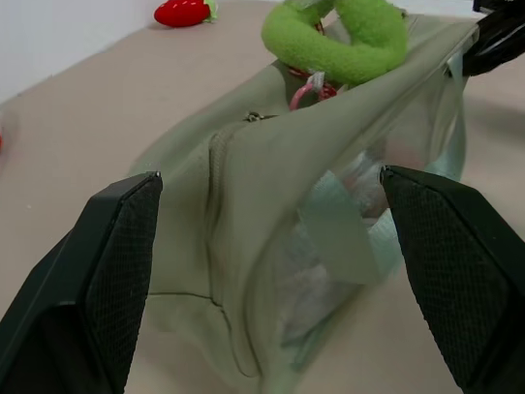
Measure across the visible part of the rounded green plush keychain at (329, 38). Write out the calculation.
Actual size: about 6.8 cm
Edges: (279, 58), (400, 10)
Size in pixels = sqrt((400 - 279)^2 + (58 - 10)^2) = 130 px
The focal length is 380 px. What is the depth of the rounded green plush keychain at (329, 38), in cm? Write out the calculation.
Depth = focal length * actual size / size in pixels = 380 * 6.8 / 130 = 19.9 cm
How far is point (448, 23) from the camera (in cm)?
23.1
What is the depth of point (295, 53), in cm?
20.2
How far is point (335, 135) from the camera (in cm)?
15.6
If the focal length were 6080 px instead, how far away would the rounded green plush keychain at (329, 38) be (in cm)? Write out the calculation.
Depth = focal length * actual size / size in pixels = 6080 * 6.8 / 130 = 318.0 cm
